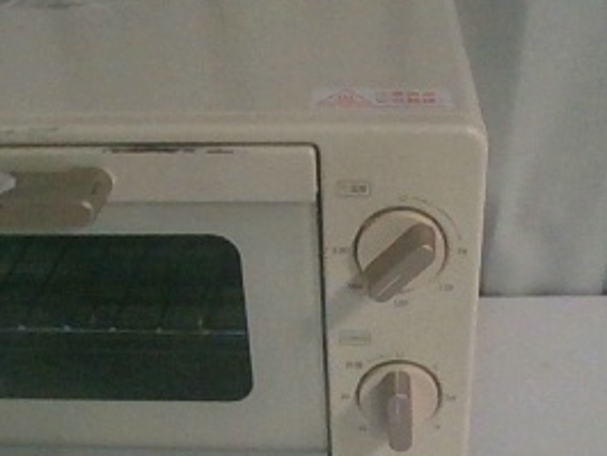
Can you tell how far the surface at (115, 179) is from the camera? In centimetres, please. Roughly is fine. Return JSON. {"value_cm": 34}
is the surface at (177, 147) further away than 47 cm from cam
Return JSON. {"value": false}
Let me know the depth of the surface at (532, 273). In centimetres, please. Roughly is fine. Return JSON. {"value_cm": 57}
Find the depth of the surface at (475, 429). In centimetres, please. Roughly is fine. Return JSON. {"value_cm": 47}
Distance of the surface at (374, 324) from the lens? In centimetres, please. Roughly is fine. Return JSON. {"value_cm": 35}
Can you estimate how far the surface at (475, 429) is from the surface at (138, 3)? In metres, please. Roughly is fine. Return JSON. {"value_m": 0.28}
